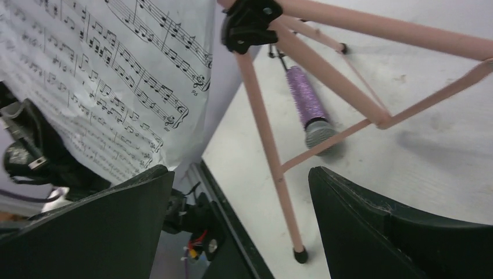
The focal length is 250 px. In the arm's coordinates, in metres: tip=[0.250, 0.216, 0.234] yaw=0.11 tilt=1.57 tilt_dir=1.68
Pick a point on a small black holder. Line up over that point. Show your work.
Small black holder: pixel (252, 14)
Where the gripper would land: (415, 244)
Error right in the picture ≈ 0.038 m, ignoring height (the point only appears left of the landing spot because of the viewpoint)
Error up in the picture ≈ 0.110 m
Picture right, in the arm's axes = (cos(yaw), sin(yaw)) = (cos(0.11), sin(0.11)) = (0.994, 0.110)
Picture up, in the arm's axes = (-sin(yaw), cos(yaw)) = (-0.110, 0.994)
Move = error right · picture right + error up · picture up = 0.038 · (0.994, 0.110) + 0.110 · (-0.110, 0.994) = (0.026, 0.114) m
Target = tip + move = (0.250, 0.216) + (0.026, 0.114) = (0.276, 0.330) m
Length of the move = √(0.026² + 0.114²) = 0.117 m
Already lined up (within 0.02 m)? 0.117 ≥ 0.02, so no
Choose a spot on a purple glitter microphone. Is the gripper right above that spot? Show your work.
Purple glitter microphone: pixel (319, 129)
Where the gripper would land: (415, 244)
Error right in the picture ≈ -0.049 m
Error up in the picture ≈ 0.171 m
Picture right, in the arm's axes = (cos(yaw), sin(yaw)) = (cos(0.11), sin(0.11)) = (0.994, 0.110)
Picture up, in the arm's axes = (-sin(yaw), cos(yaw)) = (-0.110, 0.994)
Move = error right · picture right + error up · picture up = -0.049 · (0.994, 0.110) + 0.171 · (-0.110, 0.994) = (-0.068, 0.165) m
Target = tip + move = (0.250, 0.216) + (-0.068, 0.165) = (0.182, 0.381) m
Length of the move = √((-0.068)² + 0.165²) = 0.178 m
Lined up (within 0.02 m)? 0.178 ≥ 0.02, so no
